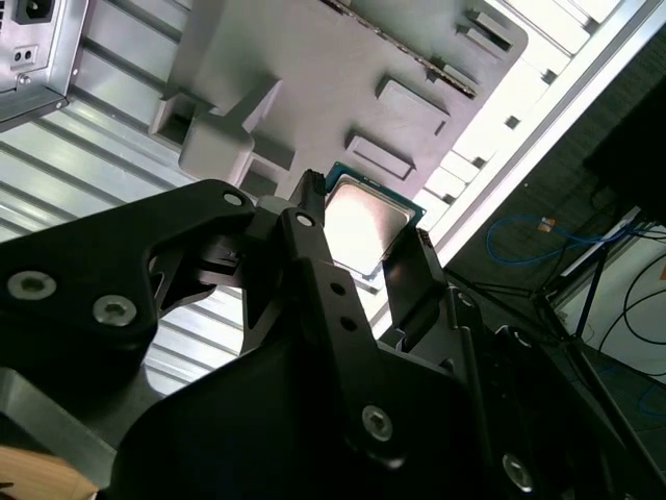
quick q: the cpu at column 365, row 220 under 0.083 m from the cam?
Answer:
no
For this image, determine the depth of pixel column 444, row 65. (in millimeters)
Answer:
279 mm
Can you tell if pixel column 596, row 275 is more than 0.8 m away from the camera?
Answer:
yes
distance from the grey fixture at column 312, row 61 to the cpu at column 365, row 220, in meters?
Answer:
0.201 m
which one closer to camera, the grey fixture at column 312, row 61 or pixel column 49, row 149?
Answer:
the grey fixture at column 312, row 61
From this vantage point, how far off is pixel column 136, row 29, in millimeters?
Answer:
300 mm
